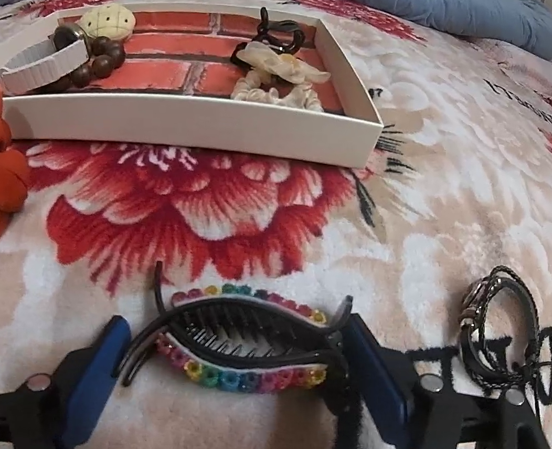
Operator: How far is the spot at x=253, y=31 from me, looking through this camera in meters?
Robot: approximately 0.325m
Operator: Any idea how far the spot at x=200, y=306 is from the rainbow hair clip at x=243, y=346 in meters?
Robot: approximately 0.022m
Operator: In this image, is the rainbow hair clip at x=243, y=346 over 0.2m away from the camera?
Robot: no
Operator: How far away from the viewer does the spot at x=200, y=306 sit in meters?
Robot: approximately 0.108m
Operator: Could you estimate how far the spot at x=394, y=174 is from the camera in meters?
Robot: approximately 0.207m
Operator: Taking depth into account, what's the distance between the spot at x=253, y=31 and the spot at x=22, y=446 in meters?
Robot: approximately 0.394m
